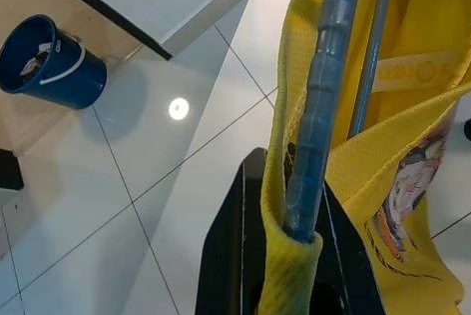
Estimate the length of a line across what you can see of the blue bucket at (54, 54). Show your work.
Real size: about 22.3 cm
Opposite edges: (44, 98), (61, 31)
Size in pixels = sqrt((61 - 44)^2 + (98 - 31)^2) = 69 px
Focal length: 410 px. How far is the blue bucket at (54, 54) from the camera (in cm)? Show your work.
Depth = focal length * real size / size in pixels = 410 * 22.3 / 69 = 132.5 cm
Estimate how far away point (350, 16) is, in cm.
6.5
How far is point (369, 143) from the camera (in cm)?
11.1
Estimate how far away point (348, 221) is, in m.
0.077
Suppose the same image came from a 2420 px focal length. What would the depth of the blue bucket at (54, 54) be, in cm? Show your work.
Depth = focal length * real size / size in pixels = 2420 * 22.3 / 69 = 782.1 cm
